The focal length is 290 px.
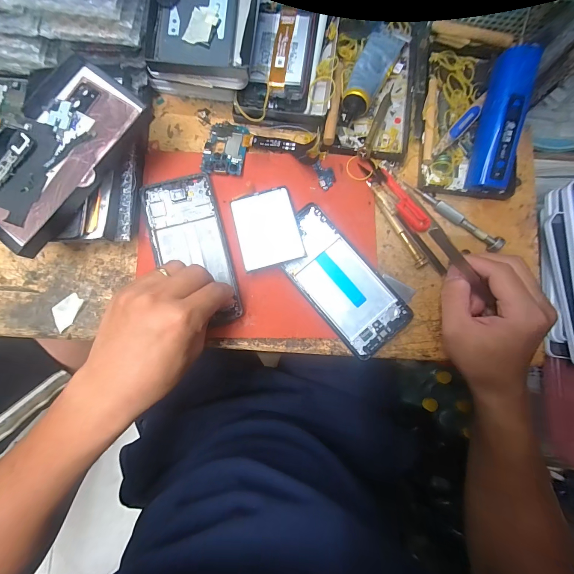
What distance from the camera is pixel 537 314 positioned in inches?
9.16

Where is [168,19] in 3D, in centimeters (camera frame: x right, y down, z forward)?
(-11.2, -25.4, 27.8)

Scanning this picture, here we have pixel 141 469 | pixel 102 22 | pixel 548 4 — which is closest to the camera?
pixel 102 22

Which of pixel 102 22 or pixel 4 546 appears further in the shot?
pixel 102 22

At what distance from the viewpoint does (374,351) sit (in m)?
0.30

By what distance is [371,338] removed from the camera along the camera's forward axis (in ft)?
0.99

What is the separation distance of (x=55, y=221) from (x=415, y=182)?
0.36m

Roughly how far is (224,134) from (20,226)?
217mm

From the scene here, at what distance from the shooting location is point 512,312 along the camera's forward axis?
0.785 ft

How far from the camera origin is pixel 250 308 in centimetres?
30.6

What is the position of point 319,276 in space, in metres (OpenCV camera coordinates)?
(0.034, -0.012, 0.310)

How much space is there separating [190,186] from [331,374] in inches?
14.68

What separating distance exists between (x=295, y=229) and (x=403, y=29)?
10.68 inches

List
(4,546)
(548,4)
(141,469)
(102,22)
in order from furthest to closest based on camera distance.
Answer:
1. (141,469)
2. (548,4)
3. (102,22)
4. (4,546)

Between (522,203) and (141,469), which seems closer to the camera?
(522,203)

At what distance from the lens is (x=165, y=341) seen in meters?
0.22

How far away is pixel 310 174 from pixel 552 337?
0.33 metres

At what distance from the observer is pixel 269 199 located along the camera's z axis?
31.3 cm

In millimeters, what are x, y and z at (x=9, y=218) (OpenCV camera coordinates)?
(-256, -63, 271)

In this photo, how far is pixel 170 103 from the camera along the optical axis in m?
0.34

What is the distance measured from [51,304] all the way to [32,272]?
4.1 cm

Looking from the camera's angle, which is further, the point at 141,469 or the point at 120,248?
the point at 141,469

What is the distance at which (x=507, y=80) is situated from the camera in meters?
0.29
